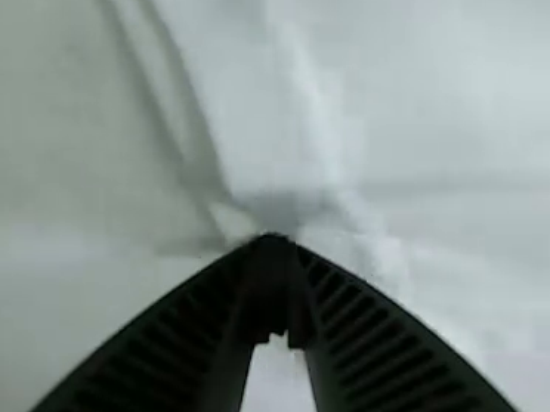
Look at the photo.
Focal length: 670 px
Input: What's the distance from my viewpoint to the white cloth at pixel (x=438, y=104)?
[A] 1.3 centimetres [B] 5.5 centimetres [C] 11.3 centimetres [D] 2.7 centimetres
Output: [C] 11.3 centimetres
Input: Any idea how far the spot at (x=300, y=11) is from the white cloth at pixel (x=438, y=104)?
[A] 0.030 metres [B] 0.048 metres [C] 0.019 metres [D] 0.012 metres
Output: [A] 0.030 metres
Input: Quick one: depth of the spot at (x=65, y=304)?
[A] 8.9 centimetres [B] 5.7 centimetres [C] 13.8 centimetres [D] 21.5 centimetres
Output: [C] 13.8 centimetres
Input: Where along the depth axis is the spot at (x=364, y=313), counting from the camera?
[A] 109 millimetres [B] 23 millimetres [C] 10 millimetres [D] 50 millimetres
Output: [A] 109 millimetres
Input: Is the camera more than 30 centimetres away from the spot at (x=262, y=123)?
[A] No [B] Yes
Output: [A] No
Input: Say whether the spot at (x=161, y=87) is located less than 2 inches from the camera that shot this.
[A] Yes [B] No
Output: [B] No
